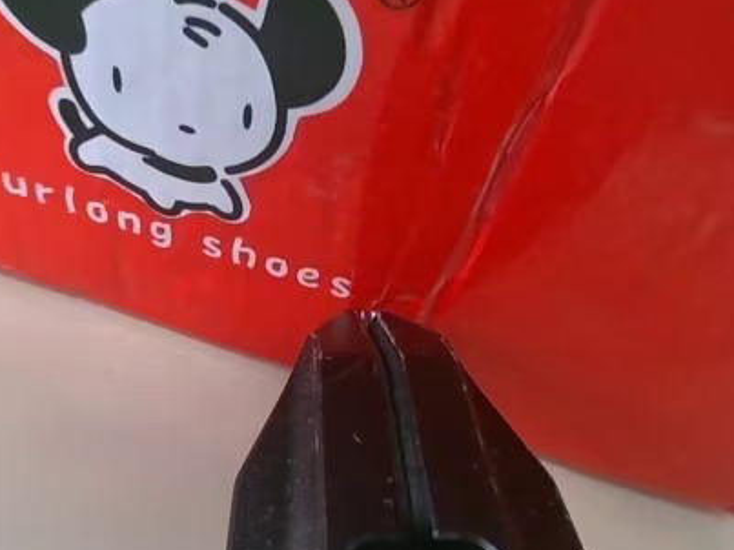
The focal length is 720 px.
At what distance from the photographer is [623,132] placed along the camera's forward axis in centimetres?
7.0

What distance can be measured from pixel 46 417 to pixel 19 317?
0.057 ft

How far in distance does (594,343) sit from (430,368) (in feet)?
0.08

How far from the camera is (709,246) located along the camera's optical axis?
77mm

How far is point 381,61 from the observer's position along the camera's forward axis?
0.07 m

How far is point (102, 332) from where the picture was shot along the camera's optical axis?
10.6 cm

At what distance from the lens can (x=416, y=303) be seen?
9.1 centimetres

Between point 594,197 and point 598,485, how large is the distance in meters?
0.05

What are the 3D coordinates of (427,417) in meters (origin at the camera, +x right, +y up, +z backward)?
(0.005, -0.013, -0.067)

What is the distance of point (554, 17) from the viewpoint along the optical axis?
6.5cm

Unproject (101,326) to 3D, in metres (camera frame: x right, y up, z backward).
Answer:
(-0.040, -0.008, -0.106)

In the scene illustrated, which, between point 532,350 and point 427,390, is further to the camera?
point 532,350

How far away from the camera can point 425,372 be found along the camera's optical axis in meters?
0.07

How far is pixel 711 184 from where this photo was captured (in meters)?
0.07

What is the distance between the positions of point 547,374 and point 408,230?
29mm

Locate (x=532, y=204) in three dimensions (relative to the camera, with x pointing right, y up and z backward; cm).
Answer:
(1.7, 0.7, -7.7)

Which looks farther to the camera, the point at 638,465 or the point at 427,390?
the point at 638,465

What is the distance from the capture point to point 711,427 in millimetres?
98

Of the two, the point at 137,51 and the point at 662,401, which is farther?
the point at 662,401

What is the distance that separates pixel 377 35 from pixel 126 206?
0.134ft
